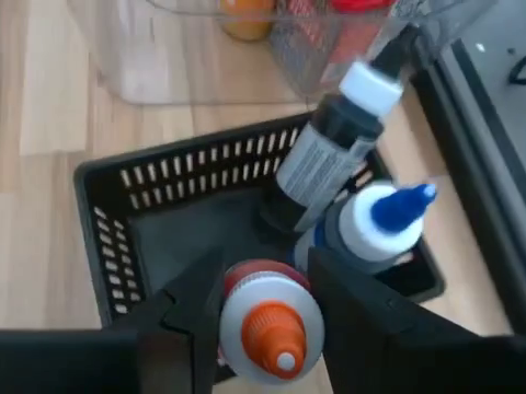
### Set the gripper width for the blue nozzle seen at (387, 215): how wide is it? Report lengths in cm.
About 1.2cm.

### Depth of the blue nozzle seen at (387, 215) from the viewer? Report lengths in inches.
About 4.9in.

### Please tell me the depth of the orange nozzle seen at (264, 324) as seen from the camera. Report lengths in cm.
About 8.2cm.

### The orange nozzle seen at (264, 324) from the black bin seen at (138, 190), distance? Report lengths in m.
About 0.138m.

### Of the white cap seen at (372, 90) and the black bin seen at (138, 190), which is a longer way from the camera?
The black bin.

